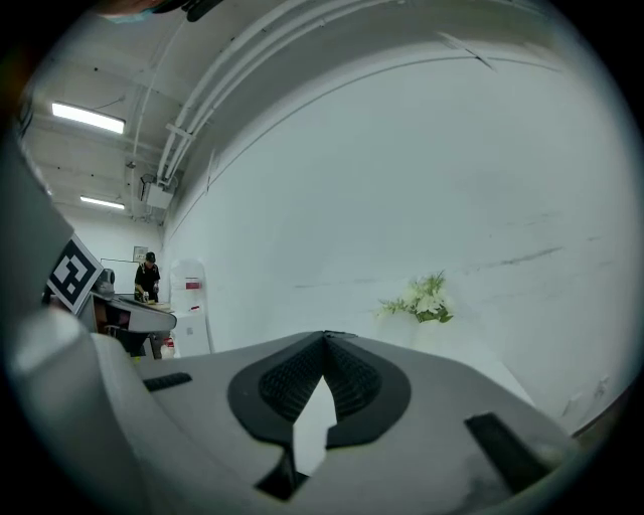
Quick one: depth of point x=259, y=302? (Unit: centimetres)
79.3
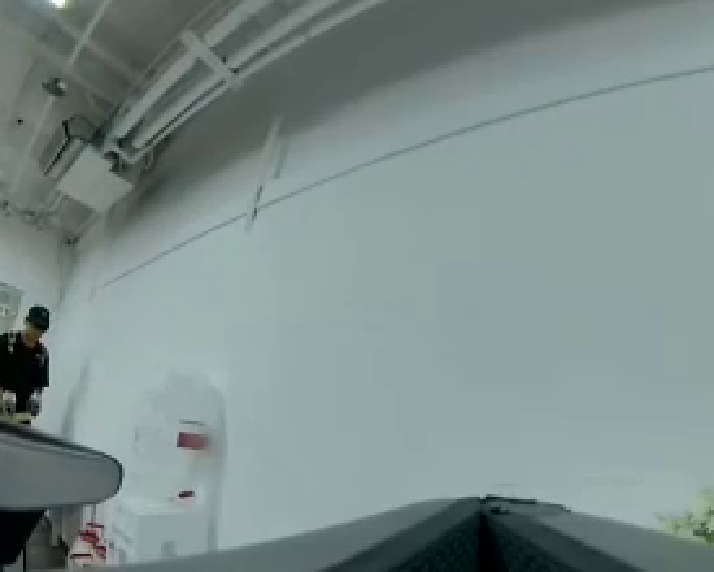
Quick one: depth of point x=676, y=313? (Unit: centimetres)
71.4
